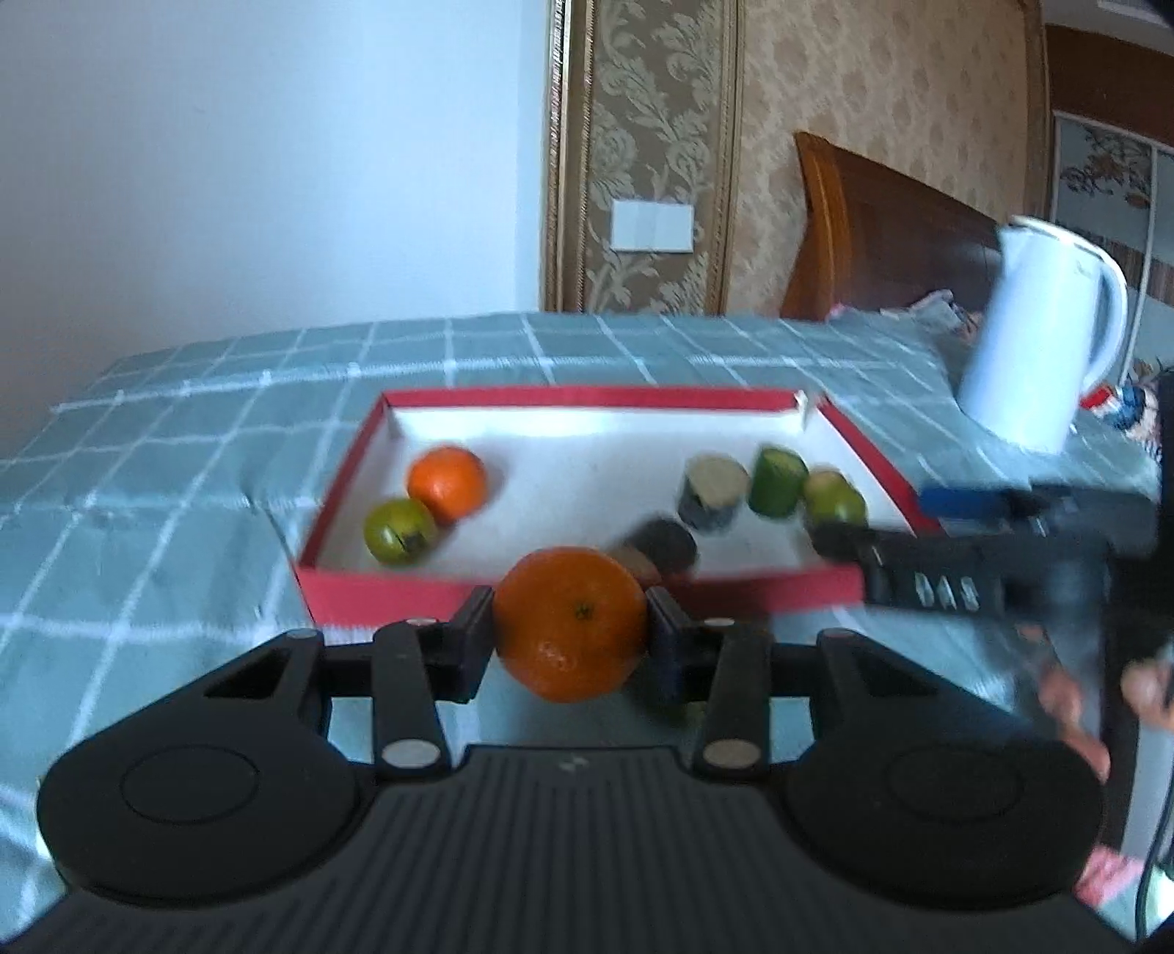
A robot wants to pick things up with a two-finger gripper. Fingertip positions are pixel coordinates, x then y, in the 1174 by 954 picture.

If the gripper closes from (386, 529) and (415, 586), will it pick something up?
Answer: Yes

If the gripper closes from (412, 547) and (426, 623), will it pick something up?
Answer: No

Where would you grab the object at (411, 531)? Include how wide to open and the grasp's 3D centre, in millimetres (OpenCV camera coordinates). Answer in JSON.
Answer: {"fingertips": [[360, 575], [450, 539]], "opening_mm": 50, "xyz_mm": [-80, 45, 255]}

